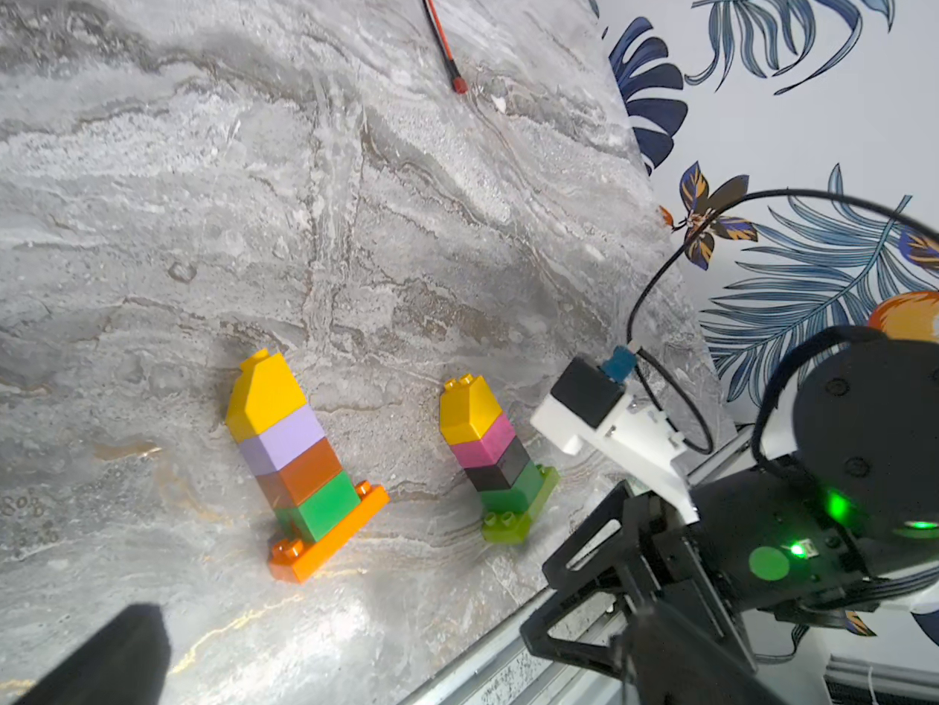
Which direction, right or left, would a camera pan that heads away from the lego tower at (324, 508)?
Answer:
right
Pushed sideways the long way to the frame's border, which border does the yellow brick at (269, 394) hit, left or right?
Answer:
right
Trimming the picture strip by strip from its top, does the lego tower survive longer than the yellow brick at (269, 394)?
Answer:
yes
